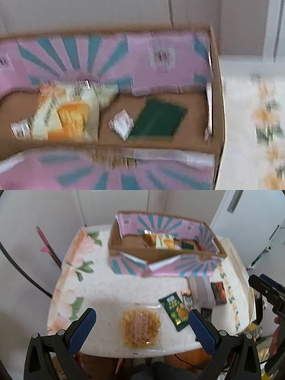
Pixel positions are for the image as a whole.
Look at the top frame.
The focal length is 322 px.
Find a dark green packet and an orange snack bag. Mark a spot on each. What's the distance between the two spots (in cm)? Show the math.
Dark green packet: at (160, 118), depth ≈ 38.2 cm
Orange snack bag: at (67, 116), depth ≈ 34.8 cm
Gap across the image ≈ 10.6 cm
Depth gap = 38.2 − 34.8 = 3.4 cm
Distance = √(gap across the image² + depth gap²) = √(10.6² + 3.4²) = 11.1 cm
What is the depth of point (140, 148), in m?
0.243
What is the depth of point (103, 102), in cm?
38.7
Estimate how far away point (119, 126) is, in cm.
38.2
